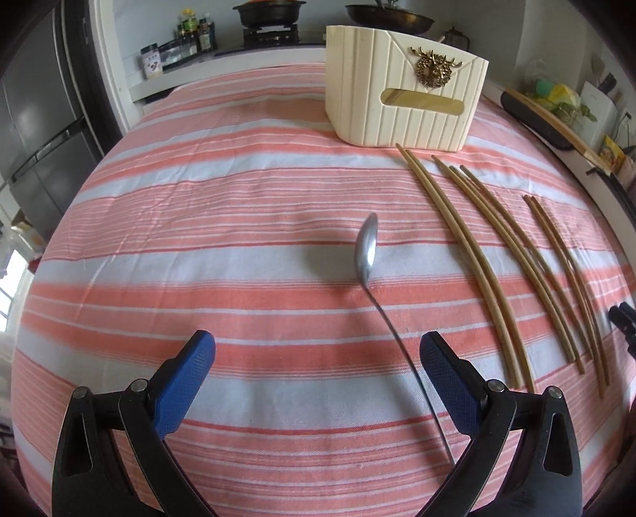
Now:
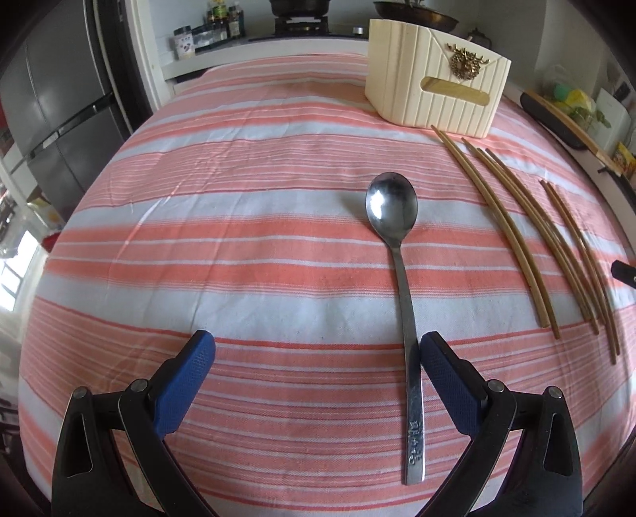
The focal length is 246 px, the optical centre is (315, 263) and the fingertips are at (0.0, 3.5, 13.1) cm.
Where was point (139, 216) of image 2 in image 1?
[90, 275]
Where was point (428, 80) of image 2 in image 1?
[390, 93]
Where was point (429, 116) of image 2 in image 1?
[393, 133]
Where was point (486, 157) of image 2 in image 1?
[459, 177]
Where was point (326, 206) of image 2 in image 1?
[260, 267]
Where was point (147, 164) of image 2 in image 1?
[99, 211]
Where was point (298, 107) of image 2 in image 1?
[247, 135]
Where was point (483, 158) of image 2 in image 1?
[455, 179]
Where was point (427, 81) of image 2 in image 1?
[389, 93]
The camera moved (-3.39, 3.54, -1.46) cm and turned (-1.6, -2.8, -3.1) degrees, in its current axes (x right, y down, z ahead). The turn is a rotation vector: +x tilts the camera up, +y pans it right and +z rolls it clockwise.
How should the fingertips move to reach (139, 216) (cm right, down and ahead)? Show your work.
Match in image 1: (90, 275)
Lens distortion: too large to triangulate
Depth ≈ 16.3 cm
Right of the camera ≈ -14.6 cm
Down from the camera ≈ -3.9 cm
Offset = (right, down, depth) - fingertips = (-14.6, -3.9, 16.3) - (0.0, 3.5, 13.1) = (-14.6, -7.4, 3.2) cm
Between the fingers? no
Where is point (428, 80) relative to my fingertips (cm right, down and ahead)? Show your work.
Match in image 1: (390, 93)
Lens distortion: too large to triangulate
Depth ≈ 18.6 cm
Right of the camera ≈ 11.9 cm
Down from the camera ≈ -19.2 cm
Offset = (right, down, depth) - fingertips = (11.9, -19.2, 18.6) - (0.0, 3.5, 13.1) = (11.9, -22.7, 5.5) cm
Between the fingers? no
